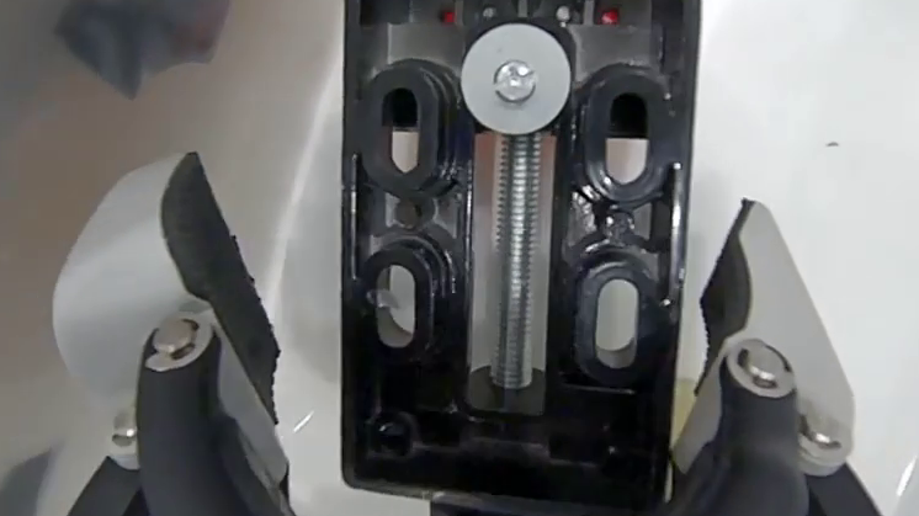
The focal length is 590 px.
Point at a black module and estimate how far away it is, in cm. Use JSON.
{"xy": [582, 439], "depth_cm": 10.3}
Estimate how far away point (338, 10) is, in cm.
15.6
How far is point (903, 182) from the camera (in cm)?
13.6
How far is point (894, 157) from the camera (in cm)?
13.6
